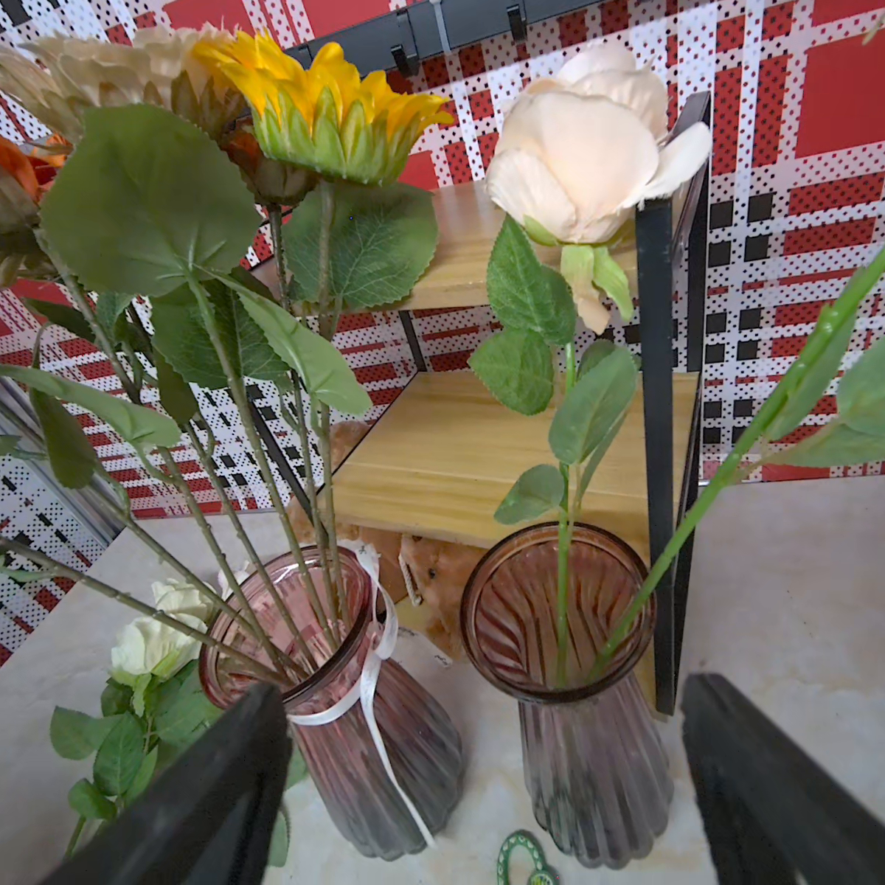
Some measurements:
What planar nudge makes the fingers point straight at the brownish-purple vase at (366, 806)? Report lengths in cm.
7.7 centimetres left / 25.9 centimetres down
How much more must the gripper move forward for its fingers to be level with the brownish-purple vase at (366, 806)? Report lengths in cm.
12.5 centimetres
